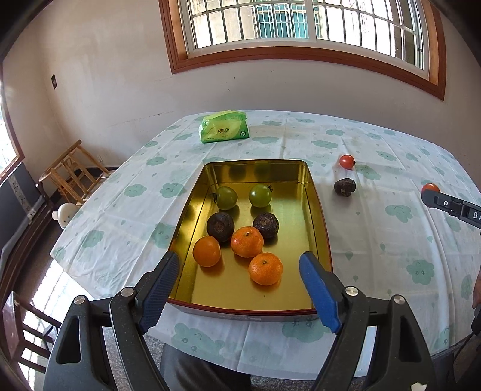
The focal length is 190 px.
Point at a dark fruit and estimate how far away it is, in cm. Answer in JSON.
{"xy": [266, 223], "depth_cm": 24.3}
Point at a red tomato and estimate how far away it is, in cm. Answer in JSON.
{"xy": [346, 160], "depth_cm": 33.4}
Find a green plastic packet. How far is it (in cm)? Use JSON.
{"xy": [224, 125], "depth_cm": 46.6}
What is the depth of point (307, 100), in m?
0.75
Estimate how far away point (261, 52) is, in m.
0.64
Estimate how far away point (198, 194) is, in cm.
28.6
